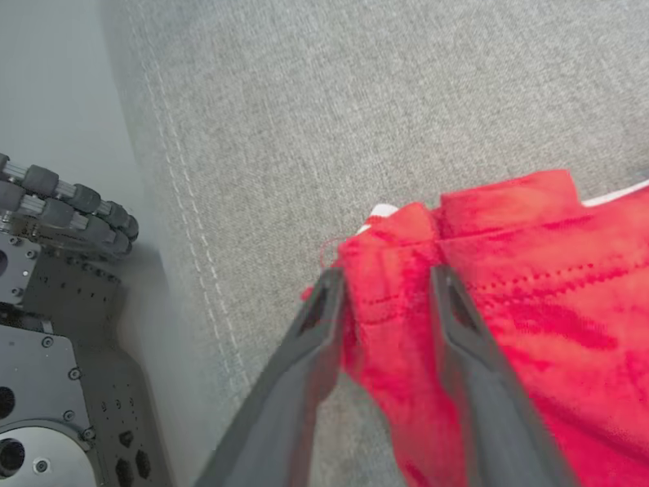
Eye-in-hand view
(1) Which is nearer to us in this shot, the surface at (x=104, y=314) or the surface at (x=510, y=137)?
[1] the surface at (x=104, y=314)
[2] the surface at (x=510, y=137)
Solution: 2
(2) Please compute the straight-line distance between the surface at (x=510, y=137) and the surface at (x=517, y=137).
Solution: 0.1 inches
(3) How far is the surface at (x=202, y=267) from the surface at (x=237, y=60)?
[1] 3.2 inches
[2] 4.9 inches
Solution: 1
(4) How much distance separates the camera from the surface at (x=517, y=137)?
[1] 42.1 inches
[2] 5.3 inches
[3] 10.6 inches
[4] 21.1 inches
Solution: 2
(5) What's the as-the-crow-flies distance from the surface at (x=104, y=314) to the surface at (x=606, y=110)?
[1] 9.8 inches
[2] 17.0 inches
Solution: 2
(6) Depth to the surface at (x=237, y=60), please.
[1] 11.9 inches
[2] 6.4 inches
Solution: 2
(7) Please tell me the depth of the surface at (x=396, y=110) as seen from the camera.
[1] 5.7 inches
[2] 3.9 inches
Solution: 1
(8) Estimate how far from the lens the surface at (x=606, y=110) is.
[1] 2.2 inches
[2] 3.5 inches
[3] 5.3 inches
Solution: 3
